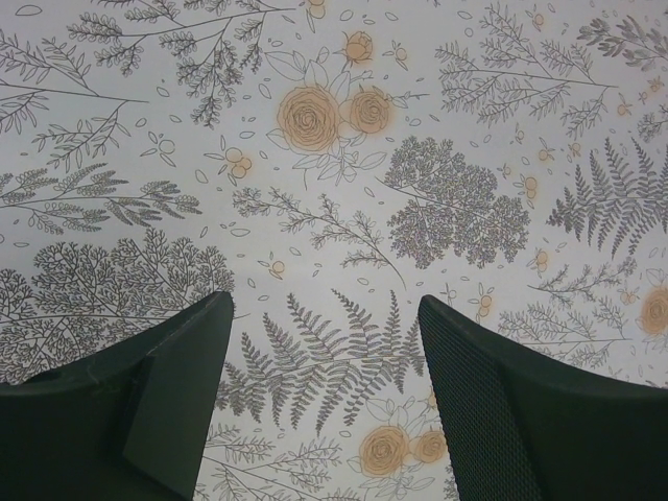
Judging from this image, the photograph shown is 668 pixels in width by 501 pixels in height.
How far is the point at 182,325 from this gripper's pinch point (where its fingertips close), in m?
0.055

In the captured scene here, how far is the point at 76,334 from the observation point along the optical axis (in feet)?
0.735

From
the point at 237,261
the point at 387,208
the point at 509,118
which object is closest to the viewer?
the point at 237,261

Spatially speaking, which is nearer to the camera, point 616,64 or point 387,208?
point 387,208

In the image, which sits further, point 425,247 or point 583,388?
point 425,247

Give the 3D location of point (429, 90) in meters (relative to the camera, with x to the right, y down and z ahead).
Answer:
(0.070, -0.110, 0.273)

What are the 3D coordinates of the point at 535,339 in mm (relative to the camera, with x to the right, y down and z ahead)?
(171, 69, 331)

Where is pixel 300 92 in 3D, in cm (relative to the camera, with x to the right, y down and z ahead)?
(-1.5, -9.8, 24.6)

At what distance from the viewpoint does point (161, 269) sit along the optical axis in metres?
0.234

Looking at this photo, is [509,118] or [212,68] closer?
[212,68]

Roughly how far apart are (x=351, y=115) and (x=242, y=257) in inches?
4.40

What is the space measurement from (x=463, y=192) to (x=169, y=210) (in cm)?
19.7

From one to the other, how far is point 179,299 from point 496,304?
229 millimetres

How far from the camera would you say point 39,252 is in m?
0.213

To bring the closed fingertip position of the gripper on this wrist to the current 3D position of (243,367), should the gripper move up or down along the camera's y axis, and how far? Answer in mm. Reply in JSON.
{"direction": "down", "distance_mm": 53}

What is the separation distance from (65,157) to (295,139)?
0.125 metres

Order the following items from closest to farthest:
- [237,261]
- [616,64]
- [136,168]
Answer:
[136,168] → [237,261] → [616,64]

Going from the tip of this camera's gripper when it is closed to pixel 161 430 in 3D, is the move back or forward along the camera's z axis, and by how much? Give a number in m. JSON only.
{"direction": "back", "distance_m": 0.060}

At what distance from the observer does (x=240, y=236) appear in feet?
0.806

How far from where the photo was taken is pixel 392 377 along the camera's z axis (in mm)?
292

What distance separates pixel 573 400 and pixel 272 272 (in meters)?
0.210

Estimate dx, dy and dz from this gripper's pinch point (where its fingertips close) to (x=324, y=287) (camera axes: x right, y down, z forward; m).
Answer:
(0.000, 0.004, 0.117)

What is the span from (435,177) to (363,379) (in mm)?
148

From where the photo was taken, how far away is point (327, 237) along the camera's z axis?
10.36 inches

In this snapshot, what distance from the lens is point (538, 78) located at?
11.80 inches

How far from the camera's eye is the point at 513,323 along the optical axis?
12.63 inches

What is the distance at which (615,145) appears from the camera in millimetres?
332
